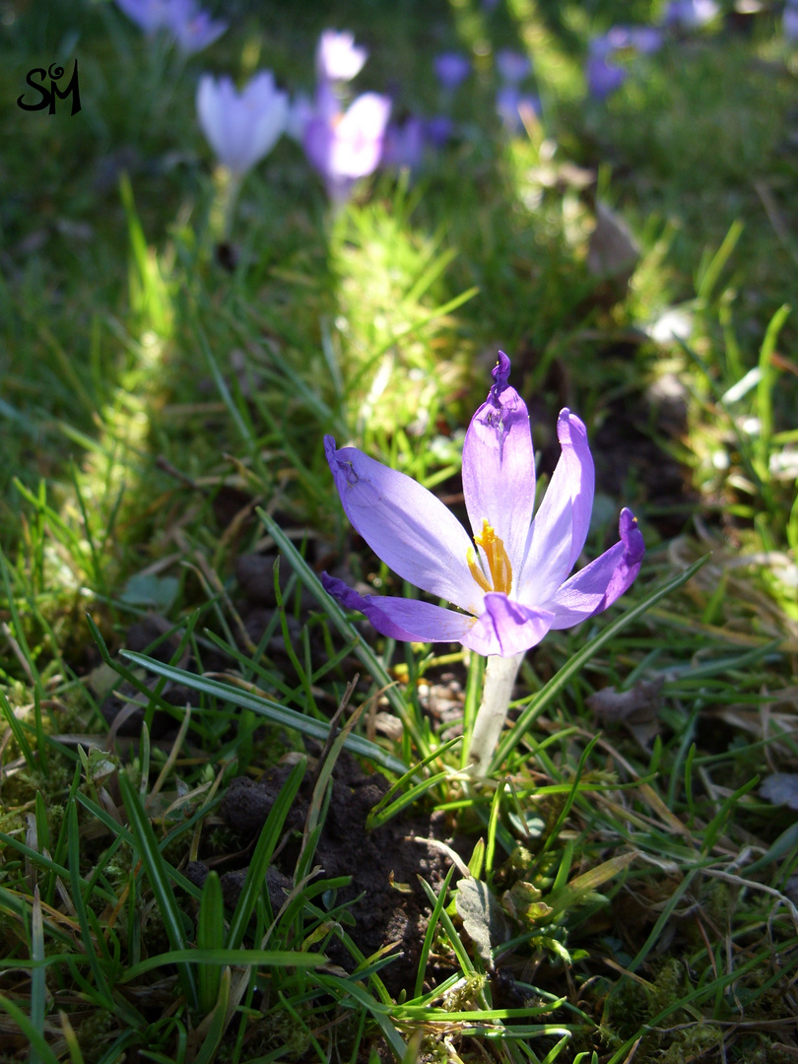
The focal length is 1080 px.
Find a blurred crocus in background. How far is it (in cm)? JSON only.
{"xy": [239, 128], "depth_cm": 41.7}
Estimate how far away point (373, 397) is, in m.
0.33
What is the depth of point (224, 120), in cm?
41.7
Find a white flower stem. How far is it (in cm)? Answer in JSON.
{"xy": [492, 710], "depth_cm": 22.2}
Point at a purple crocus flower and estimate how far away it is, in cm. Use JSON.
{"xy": [500, 546], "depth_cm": 20.6}
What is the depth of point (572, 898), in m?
0.22
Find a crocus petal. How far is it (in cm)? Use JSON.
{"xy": [501, 466], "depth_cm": 21.0}
